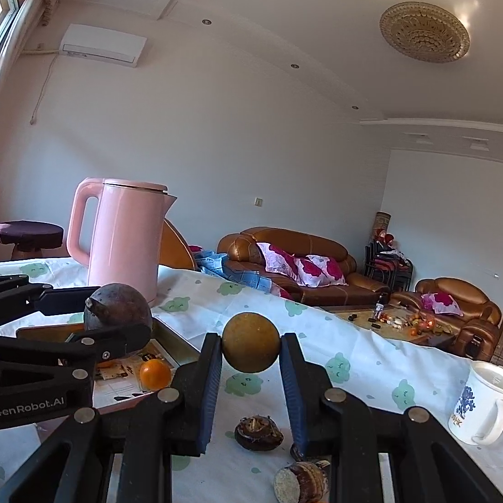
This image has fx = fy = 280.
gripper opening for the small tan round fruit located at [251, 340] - 2.4 cm
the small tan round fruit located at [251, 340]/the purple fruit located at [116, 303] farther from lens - the purple fruit
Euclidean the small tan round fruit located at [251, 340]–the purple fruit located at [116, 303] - 9.6 cm
